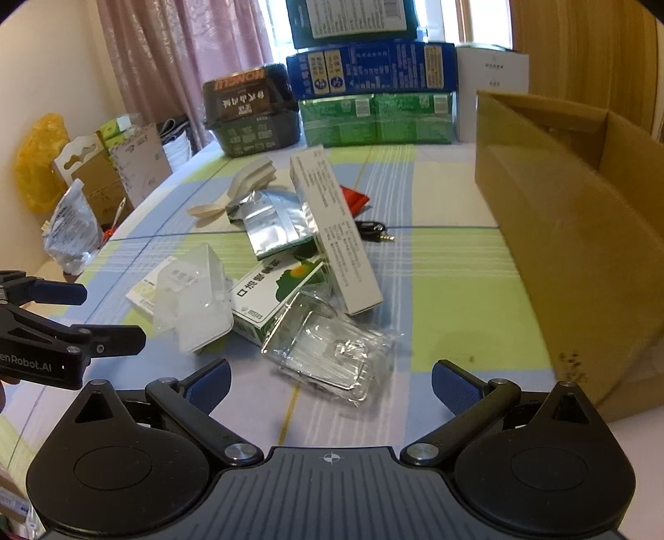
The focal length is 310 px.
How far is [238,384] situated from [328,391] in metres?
0.07

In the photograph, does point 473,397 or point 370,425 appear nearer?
point 473,397

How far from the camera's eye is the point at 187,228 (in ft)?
1.32

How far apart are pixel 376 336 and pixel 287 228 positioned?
0.384ft

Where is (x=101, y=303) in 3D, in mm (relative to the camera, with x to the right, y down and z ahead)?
(-291, 20, 314)

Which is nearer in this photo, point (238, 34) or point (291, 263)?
point (291, 263)

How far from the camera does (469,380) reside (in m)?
0.10

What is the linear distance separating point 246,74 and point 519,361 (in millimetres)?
580

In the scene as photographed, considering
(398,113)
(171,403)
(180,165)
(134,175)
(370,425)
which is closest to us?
(171,403)

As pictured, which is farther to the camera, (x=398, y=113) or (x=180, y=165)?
(x=180, y=165)

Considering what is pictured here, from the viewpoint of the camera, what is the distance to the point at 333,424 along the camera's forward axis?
0.18 metres

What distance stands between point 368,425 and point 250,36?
1.63 m

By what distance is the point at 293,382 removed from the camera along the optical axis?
20.8cm

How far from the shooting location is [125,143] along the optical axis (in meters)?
0.94

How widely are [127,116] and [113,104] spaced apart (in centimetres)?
68.8

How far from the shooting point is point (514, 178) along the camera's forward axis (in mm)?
226

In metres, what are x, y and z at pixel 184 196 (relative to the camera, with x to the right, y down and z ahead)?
(-0.258, -0.160, 0.485)

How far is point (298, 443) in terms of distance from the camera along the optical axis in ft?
0.57

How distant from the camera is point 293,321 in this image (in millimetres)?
211

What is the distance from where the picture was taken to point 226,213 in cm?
40.8

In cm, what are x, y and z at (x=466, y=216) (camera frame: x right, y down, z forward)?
(15.1, -7.9, 31.7)

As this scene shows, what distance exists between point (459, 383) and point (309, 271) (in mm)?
164

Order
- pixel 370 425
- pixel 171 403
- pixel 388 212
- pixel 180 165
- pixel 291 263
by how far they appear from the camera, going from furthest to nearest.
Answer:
pixel 180 165 > pixel 388 212 > pixel 291 263 > pixel 370 425 > pixel 171 403
